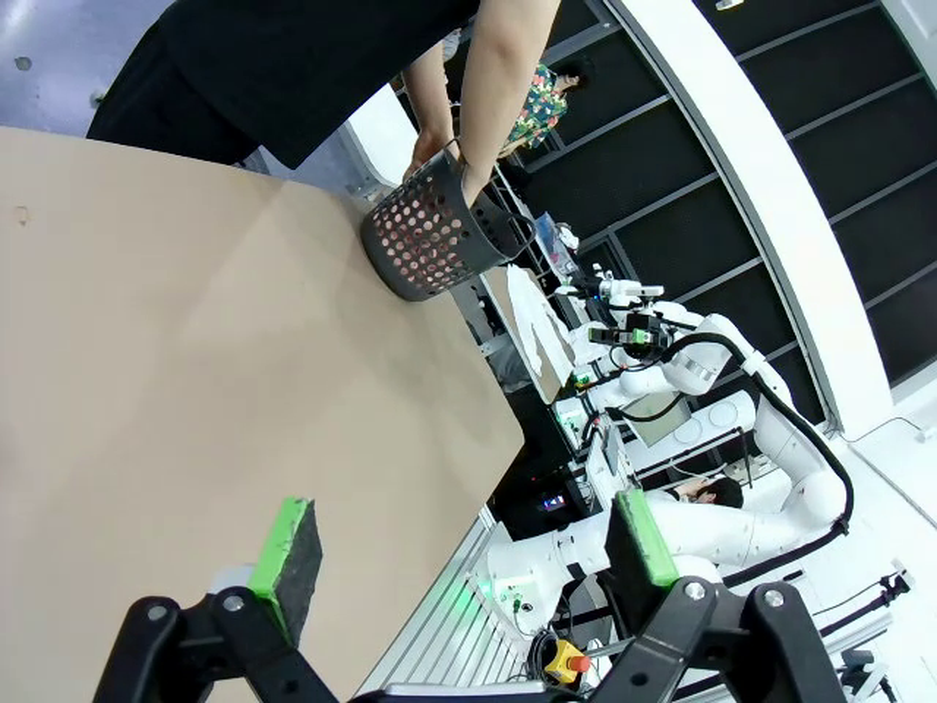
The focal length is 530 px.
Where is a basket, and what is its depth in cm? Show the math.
Position in the image: (426, 236)
Opposite edges: (401, 185), (476, 275)
Span in the image = √((476 - 401)² + (275 - 185)²) = 117 px
Physical span ≈ 19.7 cm
Depth = focal length × physical span / span in the image = 530 × 19.7 / 117 = 89.2 cm
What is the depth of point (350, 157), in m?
1.192
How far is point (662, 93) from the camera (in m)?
4.067
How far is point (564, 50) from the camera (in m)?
4.210
